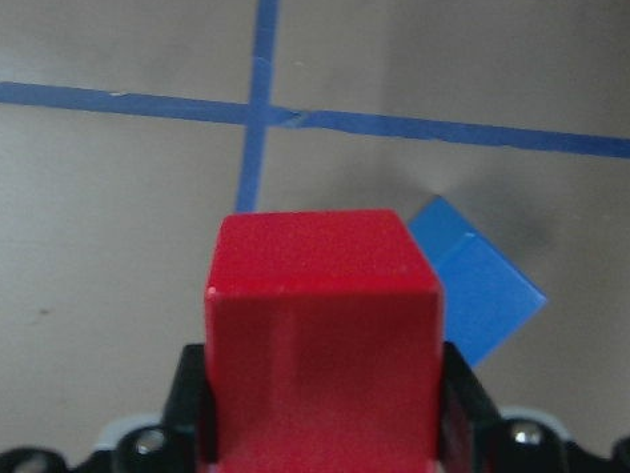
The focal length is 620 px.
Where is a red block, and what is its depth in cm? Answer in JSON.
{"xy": [324, 303], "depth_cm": 12.5}
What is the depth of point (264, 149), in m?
0.292
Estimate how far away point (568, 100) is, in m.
0.293
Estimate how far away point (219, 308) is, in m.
0.125
